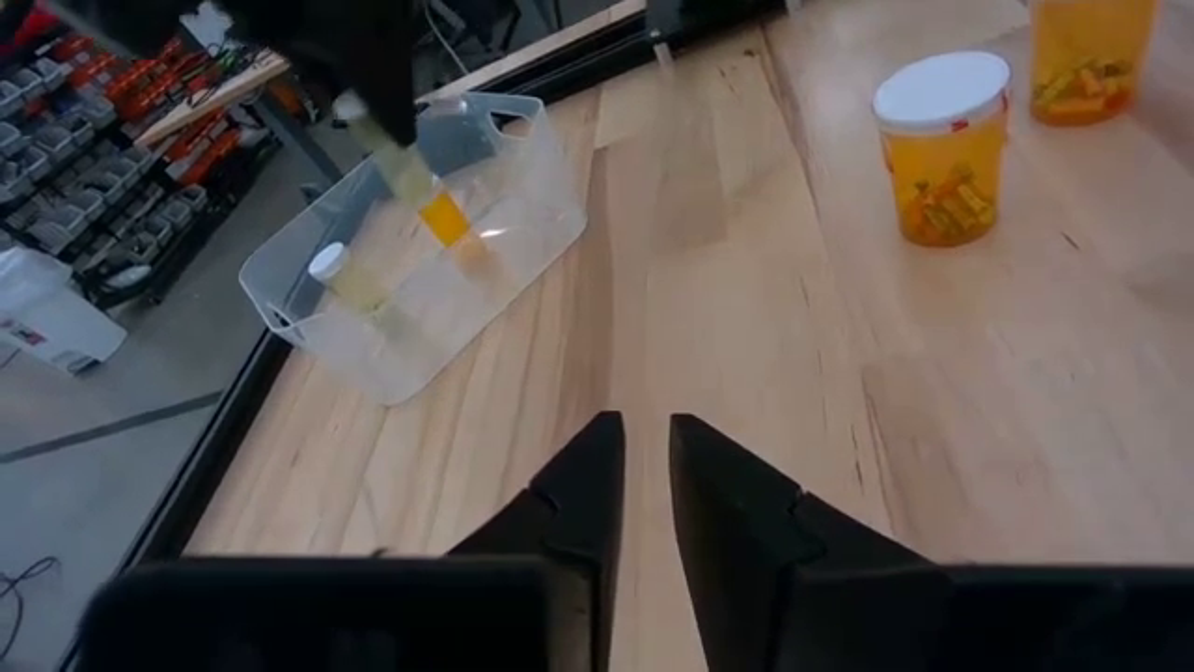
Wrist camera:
Tell me the distance between the camera and the white-capped bottle. Report lengths in cm. Digits only.

22.3

real length of the white-capped bottle? Report lengths in cm. Digits only.

7.8

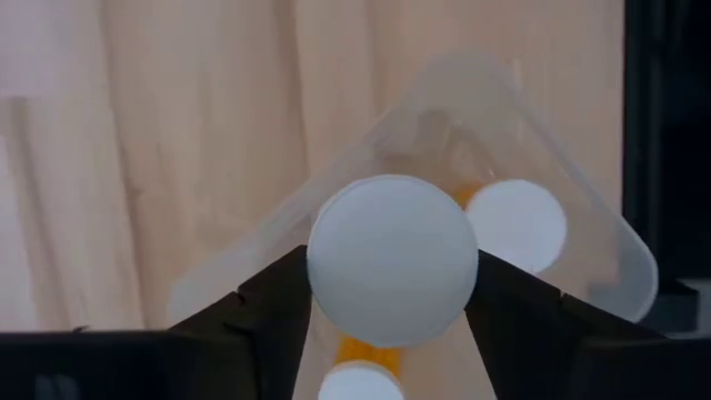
Tell me the distance between the camera and the medicine bottle. Report lengths in cm. Digits only.

9.3

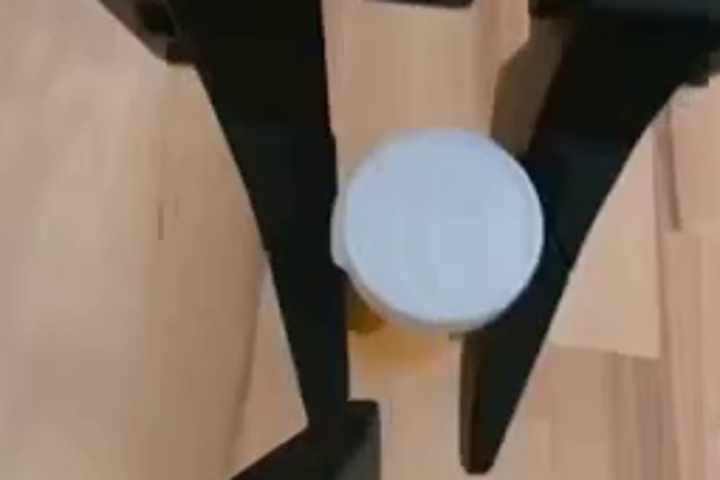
Tell me the distance between the camera and the cap. Report lengths in cm. Digits only.

11.4

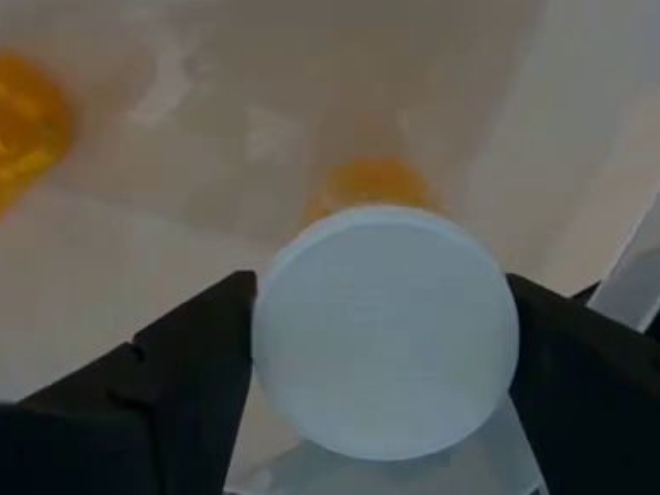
Tell me the distance between the camera and the bottle. Report lengths in cm. Digits only.

9.0

